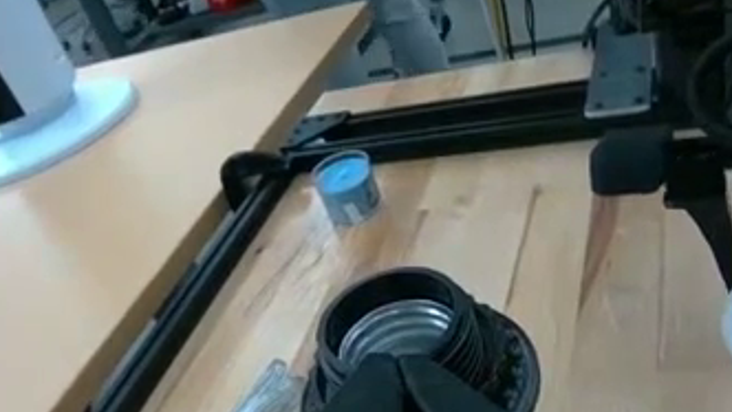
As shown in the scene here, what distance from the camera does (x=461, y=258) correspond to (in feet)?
1.703

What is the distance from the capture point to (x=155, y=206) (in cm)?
74.6

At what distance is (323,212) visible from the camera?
0.636m

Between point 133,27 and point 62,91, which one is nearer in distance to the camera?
point 62,91

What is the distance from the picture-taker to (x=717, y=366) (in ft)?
1.238

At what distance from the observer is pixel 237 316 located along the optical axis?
21.54 inches

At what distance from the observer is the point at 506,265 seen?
49.7 centimetres

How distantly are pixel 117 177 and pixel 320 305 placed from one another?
0.428 m

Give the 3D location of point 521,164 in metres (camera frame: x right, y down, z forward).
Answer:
(0.127, -0.033, 0.598)

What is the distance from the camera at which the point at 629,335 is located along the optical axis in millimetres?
413

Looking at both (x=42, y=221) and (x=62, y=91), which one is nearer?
(x=42, y=221)

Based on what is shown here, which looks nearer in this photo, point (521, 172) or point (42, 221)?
point (521, 172)

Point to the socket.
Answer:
[417,324]

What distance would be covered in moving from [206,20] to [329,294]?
2529 mm

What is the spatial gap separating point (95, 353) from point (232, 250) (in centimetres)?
14.2

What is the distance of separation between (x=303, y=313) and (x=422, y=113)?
26.5 centimetres

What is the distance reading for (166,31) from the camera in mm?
2935

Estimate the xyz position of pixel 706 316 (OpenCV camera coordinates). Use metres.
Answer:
(0.192, 0.063, 0.408)
